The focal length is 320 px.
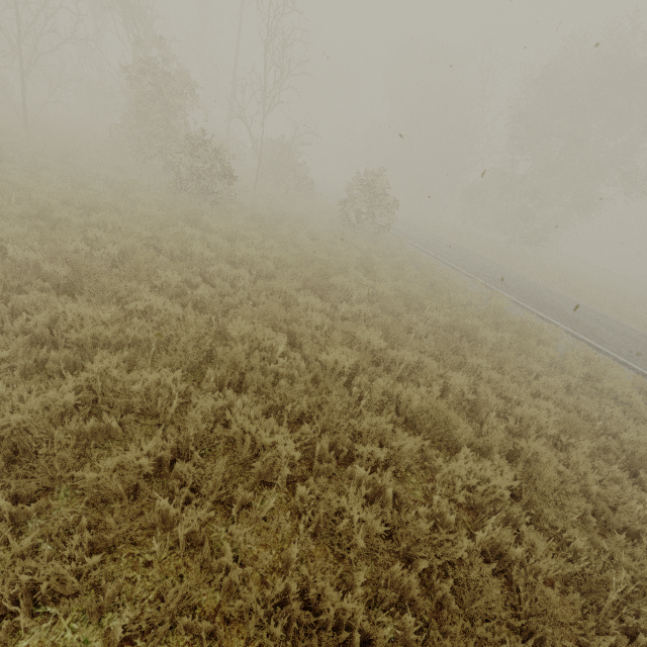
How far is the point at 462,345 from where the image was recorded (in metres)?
7.46

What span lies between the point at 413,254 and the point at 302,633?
51.2 ft

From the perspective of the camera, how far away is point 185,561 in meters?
2.85

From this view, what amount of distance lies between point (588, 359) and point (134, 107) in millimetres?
19235

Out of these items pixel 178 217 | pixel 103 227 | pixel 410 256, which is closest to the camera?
pixel 103 227

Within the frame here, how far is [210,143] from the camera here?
12109 millimetres

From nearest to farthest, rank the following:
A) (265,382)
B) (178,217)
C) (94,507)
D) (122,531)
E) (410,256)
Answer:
(122,531) < (94,507) < (265,382) < (178,217) < (410,256)

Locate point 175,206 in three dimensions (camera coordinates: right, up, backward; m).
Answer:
(-5.23, 4.12, -11.42)

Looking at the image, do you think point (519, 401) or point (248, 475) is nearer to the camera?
point (248, 475)

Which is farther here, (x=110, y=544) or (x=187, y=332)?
(x=187, y=332)

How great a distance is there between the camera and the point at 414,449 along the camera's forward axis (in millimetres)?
4152

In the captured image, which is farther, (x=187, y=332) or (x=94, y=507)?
(x=187, y=332)

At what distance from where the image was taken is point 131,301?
5.84m

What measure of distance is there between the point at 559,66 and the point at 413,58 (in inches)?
805

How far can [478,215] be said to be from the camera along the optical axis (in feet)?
92.0

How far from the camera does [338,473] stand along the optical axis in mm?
4098

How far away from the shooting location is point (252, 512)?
10.8 feet

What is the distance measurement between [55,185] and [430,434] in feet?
39.7

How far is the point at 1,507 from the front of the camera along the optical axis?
8.79ft

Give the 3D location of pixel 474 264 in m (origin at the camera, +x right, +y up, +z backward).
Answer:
(8.40, 3.29, -17.98)

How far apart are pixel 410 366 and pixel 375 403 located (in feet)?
5.15

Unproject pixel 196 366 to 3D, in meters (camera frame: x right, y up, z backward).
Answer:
(-1.94, -0.66, -4.95)

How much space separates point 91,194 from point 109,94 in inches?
889
